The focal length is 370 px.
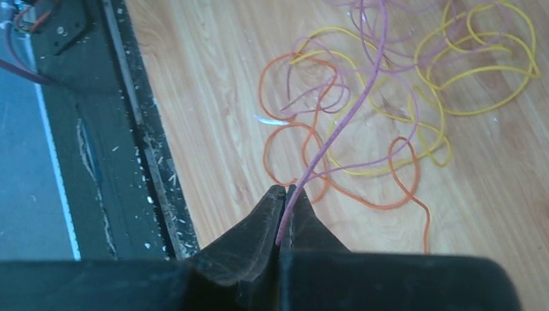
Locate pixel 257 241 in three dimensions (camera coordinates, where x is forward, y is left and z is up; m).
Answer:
(0.089, 0.004, -0.021)

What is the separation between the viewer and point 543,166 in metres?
0.21

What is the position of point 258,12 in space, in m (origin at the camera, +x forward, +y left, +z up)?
(0.316, 0.013, 0.121)

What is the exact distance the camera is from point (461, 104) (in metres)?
0.23

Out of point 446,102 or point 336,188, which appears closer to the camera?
point 446,102

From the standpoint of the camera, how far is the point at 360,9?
27.1cm

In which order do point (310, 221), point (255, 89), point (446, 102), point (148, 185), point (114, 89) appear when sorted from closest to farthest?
1. point (310, 221)
2. point (446, 102)
3. point (255, 89)
4. point (148, 185)
5. point (114, 89)

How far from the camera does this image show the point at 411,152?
25.0 cm

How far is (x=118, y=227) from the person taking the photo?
385 millimetres

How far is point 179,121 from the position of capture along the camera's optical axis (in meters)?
0.36

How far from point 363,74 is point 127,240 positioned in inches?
10.93

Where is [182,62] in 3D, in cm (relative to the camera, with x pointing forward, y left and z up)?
(35.6, 8.6, 8.8)

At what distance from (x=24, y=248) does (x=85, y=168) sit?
0.486 ft

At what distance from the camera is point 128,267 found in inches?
1.37

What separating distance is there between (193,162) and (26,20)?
320mm

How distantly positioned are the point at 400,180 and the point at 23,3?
51.2 cm

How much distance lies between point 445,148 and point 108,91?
0.34 meters

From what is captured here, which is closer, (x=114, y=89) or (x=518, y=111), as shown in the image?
(x=518, y=111)

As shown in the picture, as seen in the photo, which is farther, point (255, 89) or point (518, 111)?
point (255, 89)

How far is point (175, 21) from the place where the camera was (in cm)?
36.3

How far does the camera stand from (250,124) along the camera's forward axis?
0.32 metres

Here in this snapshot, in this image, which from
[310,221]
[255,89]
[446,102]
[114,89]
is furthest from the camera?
[114,89]

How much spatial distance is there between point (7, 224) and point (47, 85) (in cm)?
18.5
